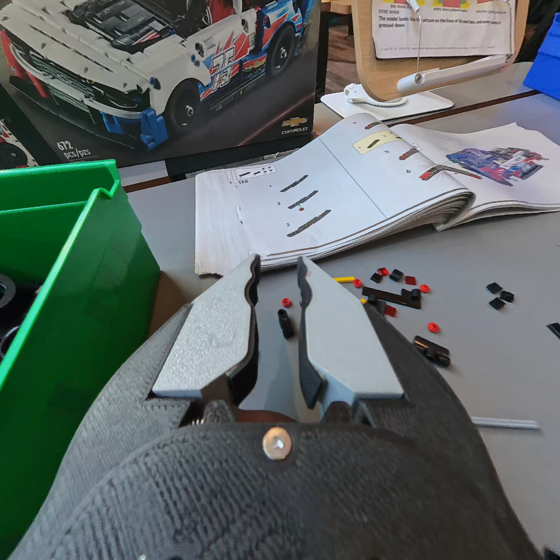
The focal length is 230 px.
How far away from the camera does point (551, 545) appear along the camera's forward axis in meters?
0.118

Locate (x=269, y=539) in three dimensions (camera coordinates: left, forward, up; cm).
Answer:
(0.2, 3.8, -4.2)

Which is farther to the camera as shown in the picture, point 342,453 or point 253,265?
point 253,265

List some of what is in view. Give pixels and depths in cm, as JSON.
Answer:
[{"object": "green bin", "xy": [75, 272], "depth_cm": 11.4}, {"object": "grey table", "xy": [487, 376], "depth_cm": 16.6}, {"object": "short black pin connector", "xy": [285, 323], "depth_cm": 18.6}, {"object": "black beam", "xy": [390, 295], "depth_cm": 20.5}, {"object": "open instruction booklet", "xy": [303, 197], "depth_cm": 27.8}]

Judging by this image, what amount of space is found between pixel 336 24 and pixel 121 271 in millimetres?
4382

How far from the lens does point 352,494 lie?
0.043 m

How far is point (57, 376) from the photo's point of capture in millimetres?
99

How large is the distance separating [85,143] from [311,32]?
1.107ft

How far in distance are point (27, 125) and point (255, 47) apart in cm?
30.1

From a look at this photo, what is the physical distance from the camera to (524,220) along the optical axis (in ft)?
0.848

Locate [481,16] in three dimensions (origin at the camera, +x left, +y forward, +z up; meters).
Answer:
(-0.298, 0.348, 0.390)

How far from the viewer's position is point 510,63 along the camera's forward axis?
0.405m

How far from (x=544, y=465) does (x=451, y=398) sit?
5.95 inches

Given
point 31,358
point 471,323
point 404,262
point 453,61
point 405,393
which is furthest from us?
point 453,61

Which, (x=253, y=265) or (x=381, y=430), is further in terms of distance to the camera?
(x=253, y=265)

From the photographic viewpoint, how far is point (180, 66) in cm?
29.7

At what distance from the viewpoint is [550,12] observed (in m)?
2.072

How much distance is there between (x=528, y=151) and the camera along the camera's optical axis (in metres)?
0.341
